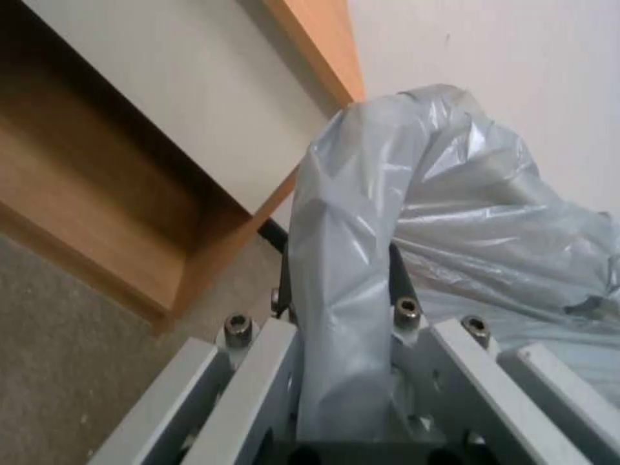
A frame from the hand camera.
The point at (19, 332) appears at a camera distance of 42 centimeters.
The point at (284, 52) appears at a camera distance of 26 centimeters.
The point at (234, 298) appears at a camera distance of 73 centimeters.
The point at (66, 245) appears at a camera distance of 44 centimeters.
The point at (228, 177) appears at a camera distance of 33 centimeters.
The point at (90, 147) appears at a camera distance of 52 centimeters.
